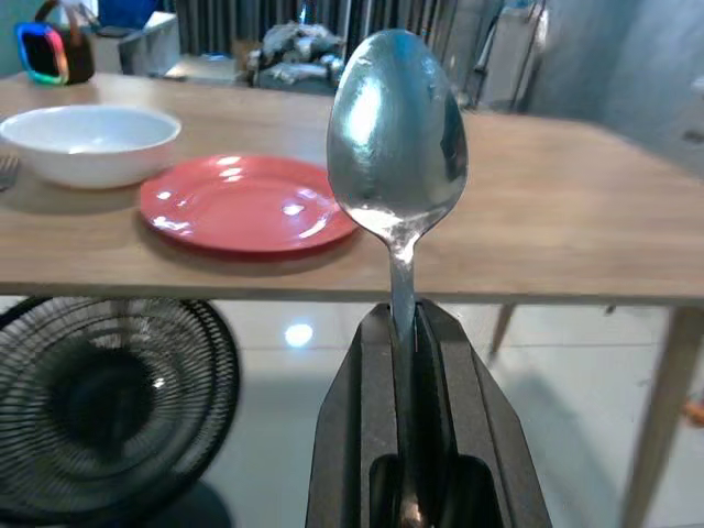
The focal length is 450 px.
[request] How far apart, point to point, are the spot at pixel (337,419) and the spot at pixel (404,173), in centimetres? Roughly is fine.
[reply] 7 cm
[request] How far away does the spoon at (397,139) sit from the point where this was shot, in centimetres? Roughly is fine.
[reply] 12 cm
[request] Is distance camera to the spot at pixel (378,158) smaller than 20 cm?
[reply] yes
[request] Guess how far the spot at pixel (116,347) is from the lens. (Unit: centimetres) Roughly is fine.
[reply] 55 cm
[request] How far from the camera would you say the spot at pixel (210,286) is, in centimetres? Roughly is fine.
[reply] 32 cm
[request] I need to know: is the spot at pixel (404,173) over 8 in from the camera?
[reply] no
